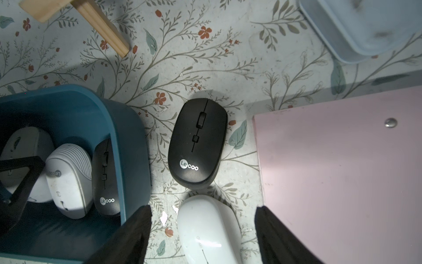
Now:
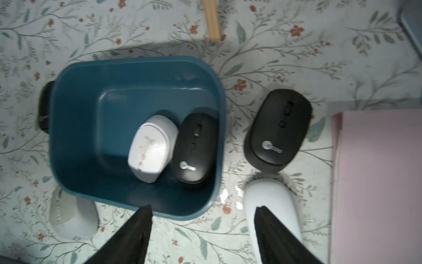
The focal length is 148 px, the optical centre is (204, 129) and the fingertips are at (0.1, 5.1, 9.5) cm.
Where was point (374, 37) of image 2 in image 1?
[279, 28]
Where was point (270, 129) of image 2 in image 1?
[184, 146]
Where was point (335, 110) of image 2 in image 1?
[253, 111]
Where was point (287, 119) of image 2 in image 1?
[200, 132]
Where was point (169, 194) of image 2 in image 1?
[101, 228]
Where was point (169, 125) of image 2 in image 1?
[77, 154]
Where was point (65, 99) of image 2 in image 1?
out of view
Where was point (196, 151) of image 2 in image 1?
[108, 182]
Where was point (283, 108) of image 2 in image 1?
[196, 121]
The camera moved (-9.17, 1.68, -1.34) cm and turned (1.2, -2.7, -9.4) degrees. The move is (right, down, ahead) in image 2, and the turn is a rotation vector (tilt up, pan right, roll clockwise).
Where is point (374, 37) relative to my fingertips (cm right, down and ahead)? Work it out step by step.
Match in image 1: (279, 28)
Lens distortion: small
With the camera's turn undone = (279, 28) rotated by (-1.2, 2.7, 9.4) degrees = (303, 44)
Parallax in x = 303 − 374 = -71 px
Pixels from centre = 303 − 204 = 99 px
Depth = (focal length × move right − pixels from centre × move ahead) ÷ parallax = (148 × (-9.17) − 99 × (-1.34)) ÷ (-71) = (-1357.16 − (-132.66)) ÷ (-71) = -1224.5 ÷ (-71) = 17.2 cm
Right of the camera ≈ 19.8 cm
Down from the camera ≈ -10.0 cm
Offset = (right, down, depth) − fingertips = (19.8, -10.0, 17.2) − (0.1, 5.1, 9.5) = (19.7, -15.1, 7.7) cm
Would the fingertips close on that exact spot? no
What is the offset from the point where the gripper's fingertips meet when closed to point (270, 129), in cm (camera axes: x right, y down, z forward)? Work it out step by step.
Match in image 1: (184, 146)
Lens distortion: small
With the camera's turn undone = (184, 146) rotated by (-1.2, 2.7, 9.4) degrees = (188, 146)
Parallax in x = 188 − 270 = -82 px
Pixels from centre = 188 − 204 = -16 px
Depth = (focal length × move right − pixels from centre × move ahead) ÷ parallax = (148 × (-9.17) − (-16) × (-1.34)) ÷ (-82) = (-1357.16 − 21.44) ÷ (-82) = -1378.6 ÷ (-82) = 16.8 cm
Right of the camera = (x − centre x) × depth ÷ focal length = (270 − 204) × 16.8 ÷ 148 = 7.5 cm
Down from the camera = (y − centre y) × depth ÷ focal length = (129 − 129) × 16.8 ÷ 148 = 0.0 cm
Offset = (right, down, depth) − fingertips = (7.5, 0.0, 16.8) − (0.1, 5.1, 9.5) = (7.4, -5.1, 7.3) cm
Would the fingertips close on that exact spot? no
